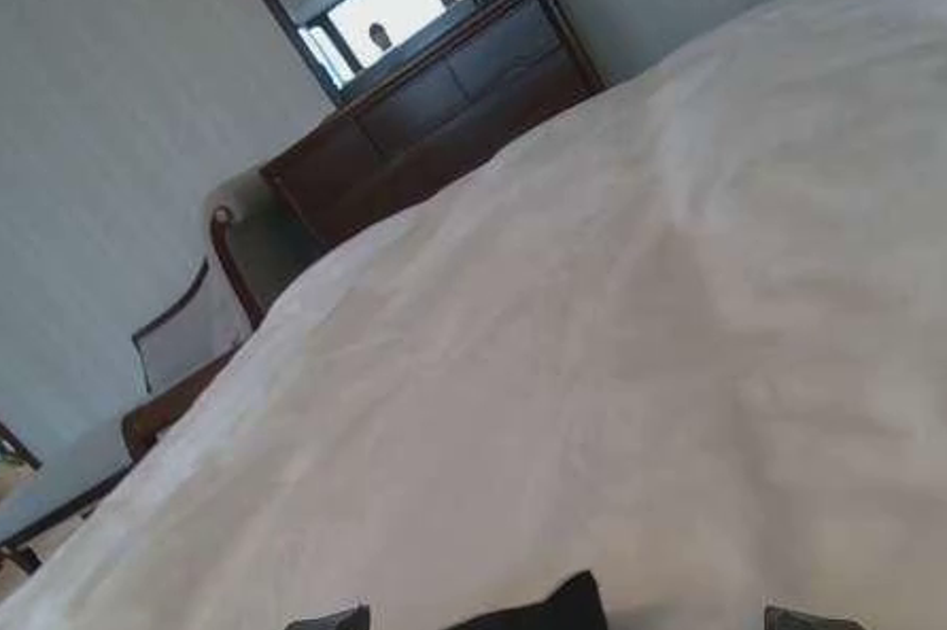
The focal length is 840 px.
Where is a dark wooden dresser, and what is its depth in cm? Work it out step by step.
Position in the image: (512, 64)
Endpoints: (292, 209), (572, 28)
Size in pixels = sqrt((572 - 292)^2 + (209 - 28)^2) = 333 px
Actual size: about 114.0 cm
Distance from the camera = focal length * actual size / size in pixels = 840 * 114.0 / 333 = 287.6 cm
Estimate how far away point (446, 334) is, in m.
0.57
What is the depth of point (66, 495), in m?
3.31
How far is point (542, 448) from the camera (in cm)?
35.3
